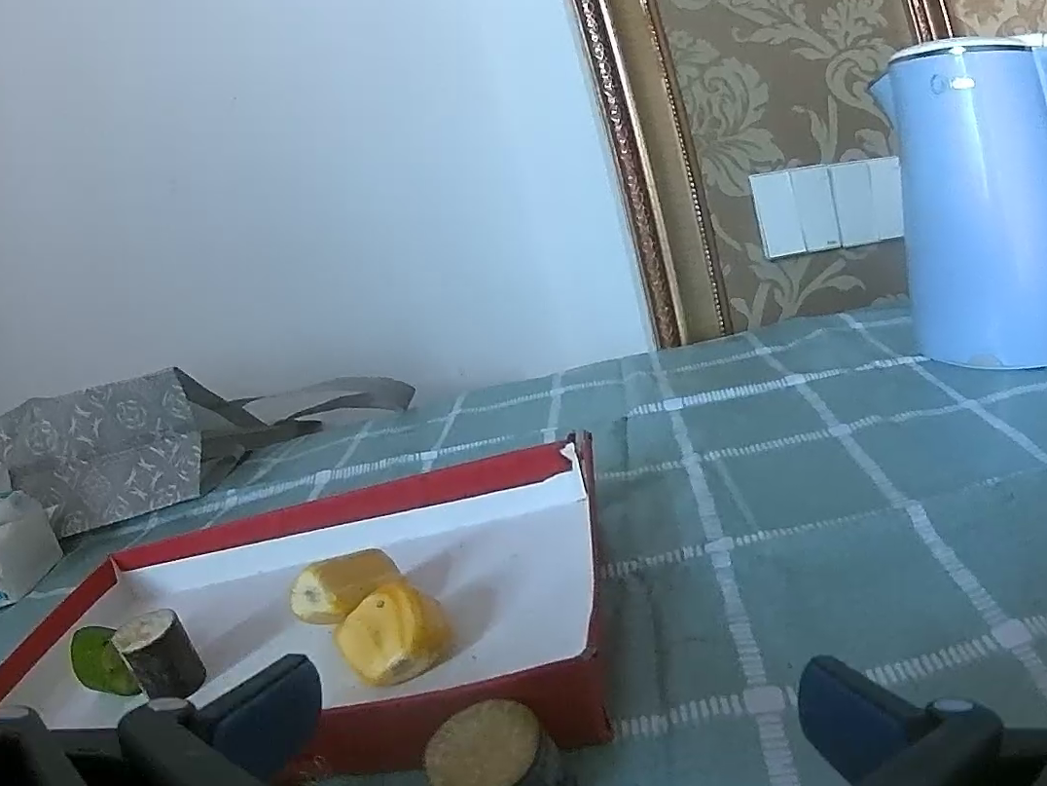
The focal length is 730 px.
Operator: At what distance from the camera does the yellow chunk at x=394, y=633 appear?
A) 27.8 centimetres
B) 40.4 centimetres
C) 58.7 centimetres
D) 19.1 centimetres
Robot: A
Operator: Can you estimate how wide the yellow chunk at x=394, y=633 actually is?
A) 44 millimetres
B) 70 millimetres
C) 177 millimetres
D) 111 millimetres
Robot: A
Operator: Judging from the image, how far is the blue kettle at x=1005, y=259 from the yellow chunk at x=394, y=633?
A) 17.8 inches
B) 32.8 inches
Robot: A
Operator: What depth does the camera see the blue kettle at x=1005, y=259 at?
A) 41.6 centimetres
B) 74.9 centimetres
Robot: A
